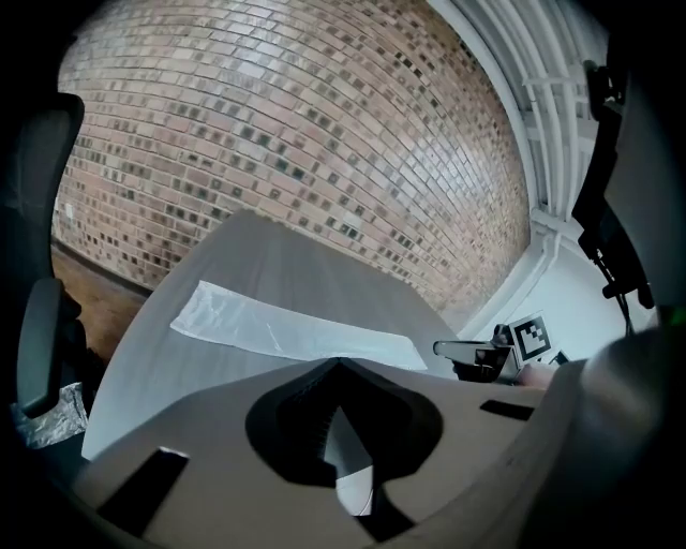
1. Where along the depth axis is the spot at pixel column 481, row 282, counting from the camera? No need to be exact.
1585 mm
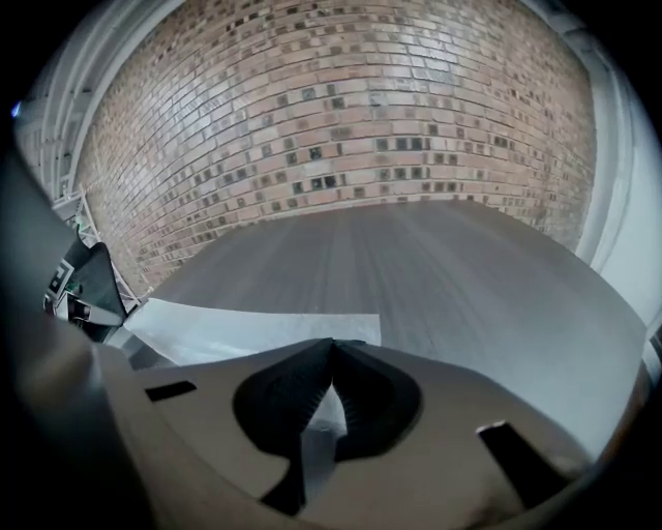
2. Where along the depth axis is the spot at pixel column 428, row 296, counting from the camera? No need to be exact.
179 mm
